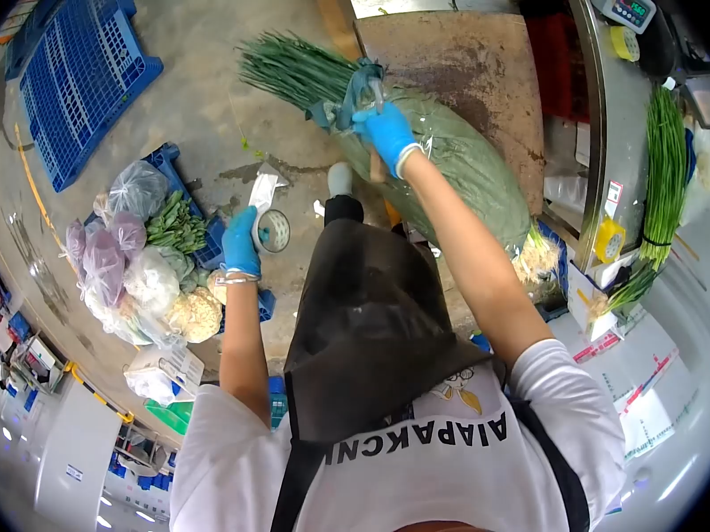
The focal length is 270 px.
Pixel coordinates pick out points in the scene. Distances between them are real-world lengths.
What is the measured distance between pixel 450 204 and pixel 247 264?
319mm

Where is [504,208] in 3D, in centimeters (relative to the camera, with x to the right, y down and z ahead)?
(30.9, -11.7, 49.4)

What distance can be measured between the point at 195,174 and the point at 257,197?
93.5 centimetres

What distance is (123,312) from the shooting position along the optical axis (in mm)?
799

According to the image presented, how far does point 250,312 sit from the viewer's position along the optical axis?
0.42 m

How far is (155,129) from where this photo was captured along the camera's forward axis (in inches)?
38.41

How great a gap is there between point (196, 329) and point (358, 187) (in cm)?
111.2

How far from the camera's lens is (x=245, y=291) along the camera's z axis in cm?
42.0

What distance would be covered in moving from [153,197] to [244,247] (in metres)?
0.82

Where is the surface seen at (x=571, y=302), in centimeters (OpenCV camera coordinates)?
(125.5, 21.6, 120.1)

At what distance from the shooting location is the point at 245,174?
115.0 centimetres

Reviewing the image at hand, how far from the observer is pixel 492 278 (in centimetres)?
30.3

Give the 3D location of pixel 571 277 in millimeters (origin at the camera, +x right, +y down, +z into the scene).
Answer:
(1160, 62, 1124)

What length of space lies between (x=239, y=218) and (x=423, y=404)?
1.369 ft

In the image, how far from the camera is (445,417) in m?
0.20

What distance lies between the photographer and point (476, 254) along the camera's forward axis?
0.32m

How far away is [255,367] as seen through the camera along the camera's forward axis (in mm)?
391

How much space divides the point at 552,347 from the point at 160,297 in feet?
4.14
